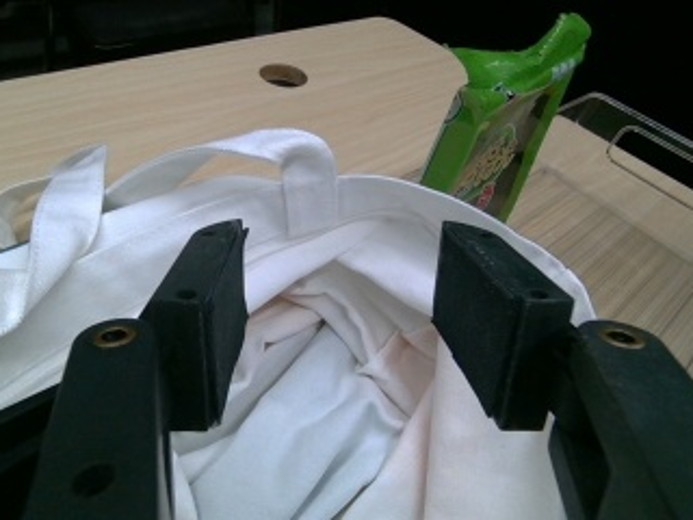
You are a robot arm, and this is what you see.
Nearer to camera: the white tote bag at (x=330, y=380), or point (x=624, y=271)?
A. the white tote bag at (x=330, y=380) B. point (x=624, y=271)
A. the white tote bag at (x=330, y=380)
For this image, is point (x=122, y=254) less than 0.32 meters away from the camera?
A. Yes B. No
A. Yes
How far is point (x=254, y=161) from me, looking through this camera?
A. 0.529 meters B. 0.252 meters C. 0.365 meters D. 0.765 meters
C. 0.365 meters
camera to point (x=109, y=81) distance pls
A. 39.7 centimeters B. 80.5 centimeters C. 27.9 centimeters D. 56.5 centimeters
A. 39.7 centimeters
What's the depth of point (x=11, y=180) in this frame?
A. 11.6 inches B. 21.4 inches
A. 11.6 inches
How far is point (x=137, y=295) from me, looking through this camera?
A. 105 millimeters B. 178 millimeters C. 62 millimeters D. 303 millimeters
B. 178 millimeters
